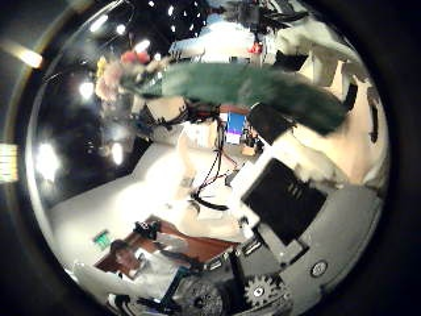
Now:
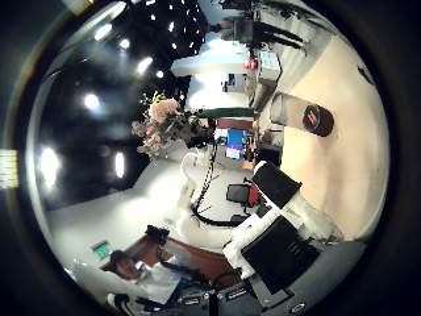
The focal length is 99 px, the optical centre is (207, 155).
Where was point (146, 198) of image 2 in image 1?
[145, 184]
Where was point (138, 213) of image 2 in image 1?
[137, 200]
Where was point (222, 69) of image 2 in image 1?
[224, 51]
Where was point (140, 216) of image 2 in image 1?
[139, 203]
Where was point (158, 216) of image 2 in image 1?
[158, 202]
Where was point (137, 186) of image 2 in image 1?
[136, 172]
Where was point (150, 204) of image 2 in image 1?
[149, 190]
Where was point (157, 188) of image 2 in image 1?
[156, 174]
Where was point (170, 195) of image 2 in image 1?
[169, 180]
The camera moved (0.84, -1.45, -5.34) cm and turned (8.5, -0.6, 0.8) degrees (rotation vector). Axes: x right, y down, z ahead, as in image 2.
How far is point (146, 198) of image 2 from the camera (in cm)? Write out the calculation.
In image 1: (145, 184)
Lens distortion: too large to triangulate
Depth by eye ≈ 203.7 cm
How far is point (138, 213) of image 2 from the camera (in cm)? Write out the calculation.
In image 1: (137, 200)
Lens distortion: too large to triangulate
Depth by eye ≈ 157.4 cm
